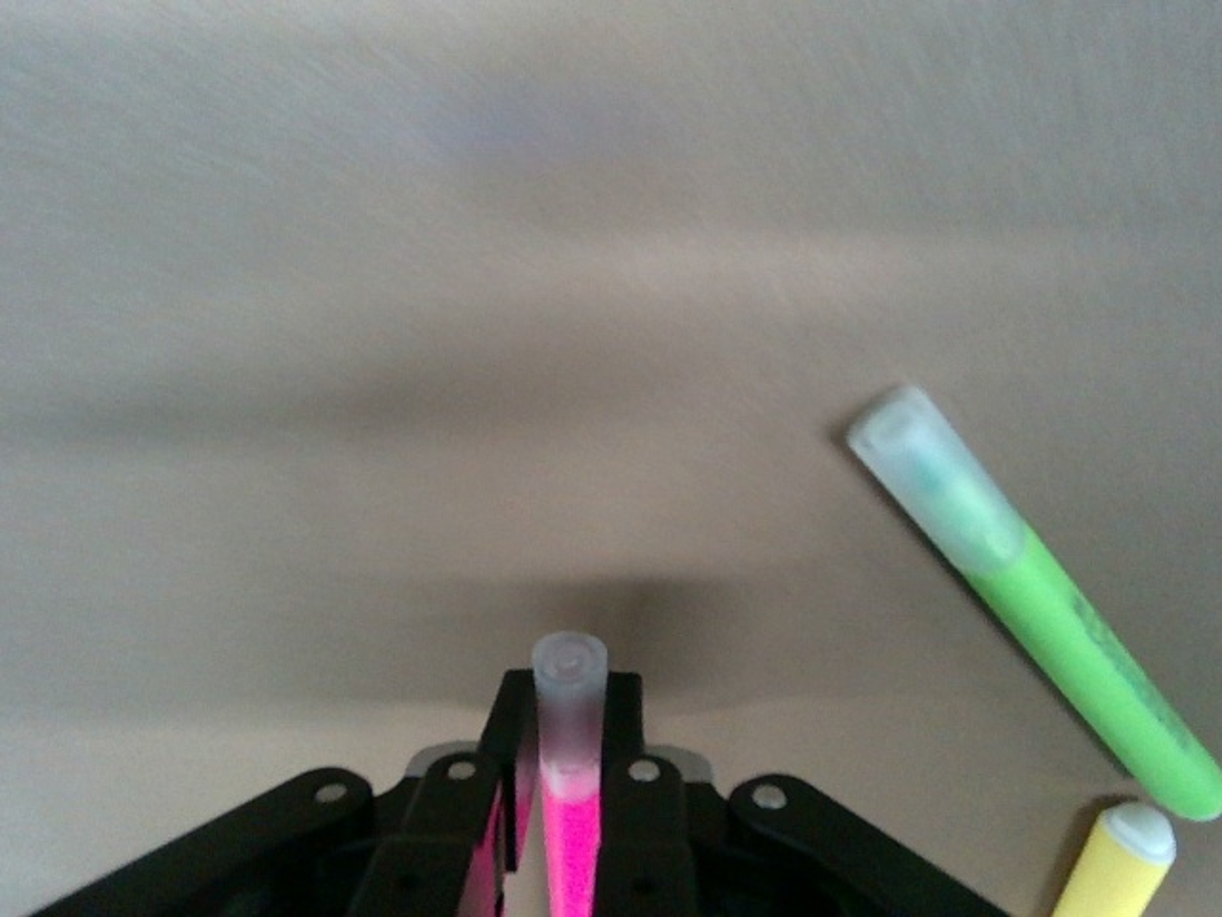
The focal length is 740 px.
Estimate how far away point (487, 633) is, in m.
0.169
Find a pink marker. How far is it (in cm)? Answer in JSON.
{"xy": [569, 805], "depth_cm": 15.7}
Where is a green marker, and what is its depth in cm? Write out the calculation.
Location: (1041, 602)
Edge pixels: (1013, 637), (1075, 583)
Size in the image = √((1075 − 1013)² + (637 − 583)²) = 82 px
Physical size ≈ 1.7 cm
Depth = focal length × physical size / size in the image = 740 × 1.7 / 82 = 15.3 cm
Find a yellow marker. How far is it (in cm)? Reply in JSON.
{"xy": [1117, 870], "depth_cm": 18.6}
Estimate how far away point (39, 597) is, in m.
0.166
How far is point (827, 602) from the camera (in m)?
0.163
